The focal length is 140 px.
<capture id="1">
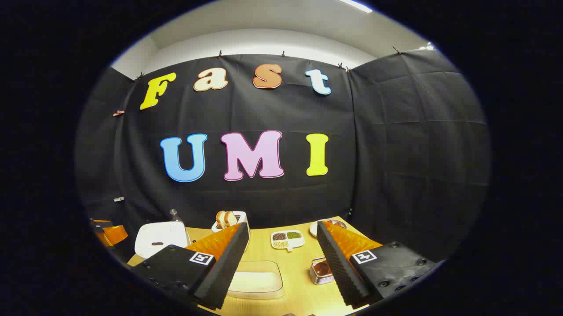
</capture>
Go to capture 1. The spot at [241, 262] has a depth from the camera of 16.2 in.
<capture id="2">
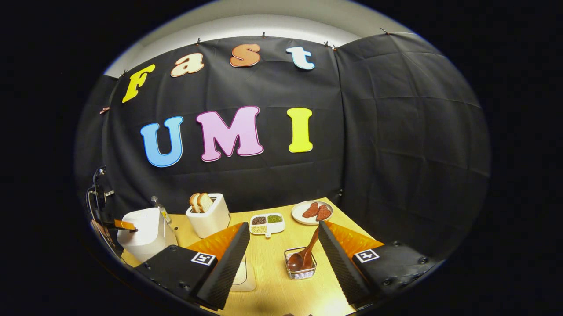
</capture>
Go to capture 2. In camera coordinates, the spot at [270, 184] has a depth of 32.8 in.
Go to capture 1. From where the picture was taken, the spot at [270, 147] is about 32.8 in away.
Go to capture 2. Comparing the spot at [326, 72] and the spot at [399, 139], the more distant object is the spot at [326, 72].
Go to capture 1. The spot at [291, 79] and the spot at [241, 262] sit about 51.2 in from each other.
